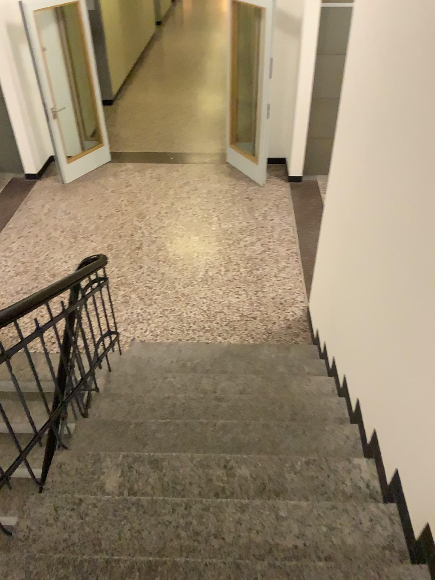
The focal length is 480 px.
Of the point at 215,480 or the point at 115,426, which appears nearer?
the point at 215,480

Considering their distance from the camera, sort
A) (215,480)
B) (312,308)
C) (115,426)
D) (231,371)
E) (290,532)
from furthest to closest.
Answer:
(312,308) > (231,371) > (115,426) > (215,480) > (290,532)

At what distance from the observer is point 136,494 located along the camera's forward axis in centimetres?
210

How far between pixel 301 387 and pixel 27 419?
177 centimetres

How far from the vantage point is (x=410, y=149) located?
1918 mm

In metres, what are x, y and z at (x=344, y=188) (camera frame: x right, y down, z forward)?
(0.81, -0.61, 3.07)

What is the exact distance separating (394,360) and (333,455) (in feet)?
2.08

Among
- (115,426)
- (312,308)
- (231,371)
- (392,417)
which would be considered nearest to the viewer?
(392,417)

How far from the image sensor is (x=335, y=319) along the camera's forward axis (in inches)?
131

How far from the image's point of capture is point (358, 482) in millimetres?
2172

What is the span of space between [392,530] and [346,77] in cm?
248

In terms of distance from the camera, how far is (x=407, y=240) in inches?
77.3

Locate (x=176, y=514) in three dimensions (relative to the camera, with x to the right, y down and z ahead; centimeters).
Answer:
(-16, 95, 199)

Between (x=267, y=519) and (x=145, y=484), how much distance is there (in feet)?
1.87

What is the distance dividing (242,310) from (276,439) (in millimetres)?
2113

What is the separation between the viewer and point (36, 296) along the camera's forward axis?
2193 mm

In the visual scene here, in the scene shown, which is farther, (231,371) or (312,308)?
(312,308)

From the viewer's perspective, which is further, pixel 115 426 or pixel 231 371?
pixel 231 371

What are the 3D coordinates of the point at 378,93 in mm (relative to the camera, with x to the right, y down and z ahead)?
(786, -927, 2346)

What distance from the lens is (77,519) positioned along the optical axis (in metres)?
1.97

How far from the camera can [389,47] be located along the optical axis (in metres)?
2.16

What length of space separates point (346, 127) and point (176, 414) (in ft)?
6.72

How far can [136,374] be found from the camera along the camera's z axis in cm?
347
